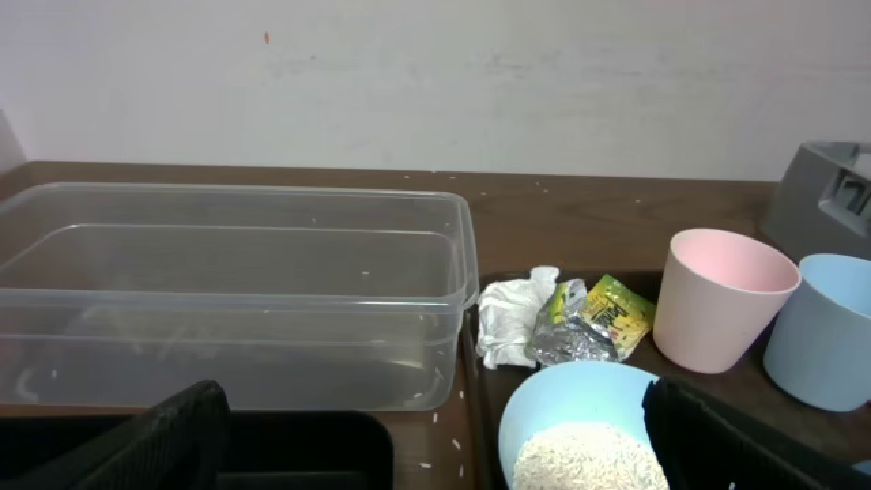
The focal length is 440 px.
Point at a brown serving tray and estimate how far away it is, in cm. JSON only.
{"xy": [833, 433], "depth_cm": 27.5}
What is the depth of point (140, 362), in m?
0.253
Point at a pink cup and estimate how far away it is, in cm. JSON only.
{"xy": [697, 321], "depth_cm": 28.8}
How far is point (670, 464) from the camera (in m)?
0.087
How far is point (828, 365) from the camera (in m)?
0.268
